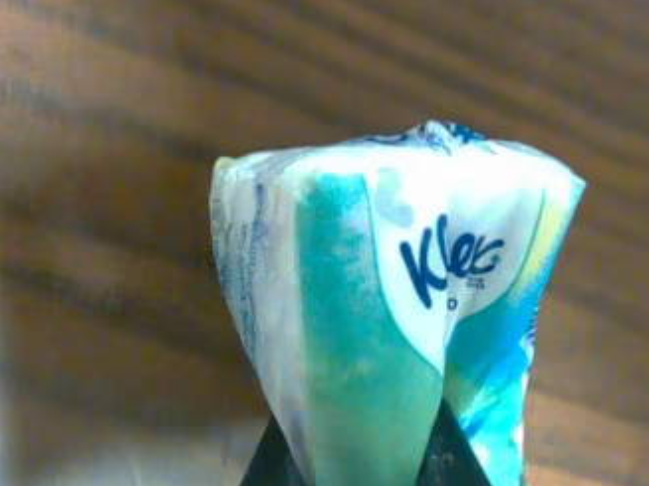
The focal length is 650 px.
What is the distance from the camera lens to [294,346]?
2.87 inches

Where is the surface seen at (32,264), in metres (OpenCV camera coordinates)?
(-0.041, 0.003, 0.091)

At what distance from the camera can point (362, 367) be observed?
71 mm

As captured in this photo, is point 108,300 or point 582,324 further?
point 582,324

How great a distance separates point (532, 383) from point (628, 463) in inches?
1.32

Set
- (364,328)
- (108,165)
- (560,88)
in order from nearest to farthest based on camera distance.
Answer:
(364,328) → (108,165) → (560,88)

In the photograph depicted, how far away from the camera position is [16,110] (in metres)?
0.09

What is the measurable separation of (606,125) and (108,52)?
0.290 feet

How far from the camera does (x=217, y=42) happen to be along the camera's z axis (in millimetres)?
94

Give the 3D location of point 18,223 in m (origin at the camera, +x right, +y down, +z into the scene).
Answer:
(-0.042, -0.003, 0.089)

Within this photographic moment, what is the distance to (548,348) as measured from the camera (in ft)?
0.40

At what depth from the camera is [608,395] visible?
0.13m

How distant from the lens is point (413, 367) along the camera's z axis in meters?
0.07

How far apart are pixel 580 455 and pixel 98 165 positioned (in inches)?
4.22

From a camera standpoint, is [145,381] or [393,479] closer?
[393,479]

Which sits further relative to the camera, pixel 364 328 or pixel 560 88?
pixel 560 88

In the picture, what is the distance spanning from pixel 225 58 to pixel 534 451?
0.307 feet

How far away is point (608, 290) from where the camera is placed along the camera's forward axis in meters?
0.13

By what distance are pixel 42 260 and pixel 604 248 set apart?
3.91 inches

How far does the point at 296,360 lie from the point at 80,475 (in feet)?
0.15

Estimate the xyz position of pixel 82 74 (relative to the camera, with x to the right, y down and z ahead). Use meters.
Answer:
(-0.033, -0.023, 0.089)

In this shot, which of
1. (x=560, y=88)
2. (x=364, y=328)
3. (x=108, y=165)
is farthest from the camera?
(x=560, y=88)

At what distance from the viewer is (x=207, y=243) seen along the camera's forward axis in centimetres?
9.8
